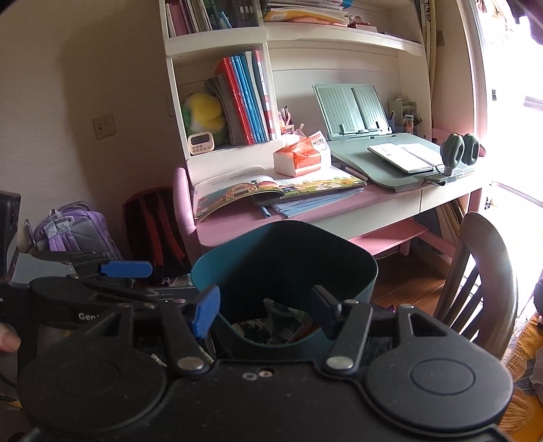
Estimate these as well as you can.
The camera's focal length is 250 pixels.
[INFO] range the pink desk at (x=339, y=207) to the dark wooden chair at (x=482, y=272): 31.1cm.
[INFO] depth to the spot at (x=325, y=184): 55.5cm.
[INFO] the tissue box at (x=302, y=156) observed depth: 60.7cm.
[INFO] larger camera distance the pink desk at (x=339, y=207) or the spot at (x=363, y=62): The spot at (x=363, y=62).
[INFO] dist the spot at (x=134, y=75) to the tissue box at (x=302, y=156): 70.5cm.
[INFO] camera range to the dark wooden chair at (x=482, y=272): 29.1cm.
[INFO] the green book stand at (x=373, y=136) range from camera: 87.0cm.
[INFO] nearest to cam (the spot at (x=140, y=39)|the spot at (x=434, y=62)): The spot at (x=140, y=39).
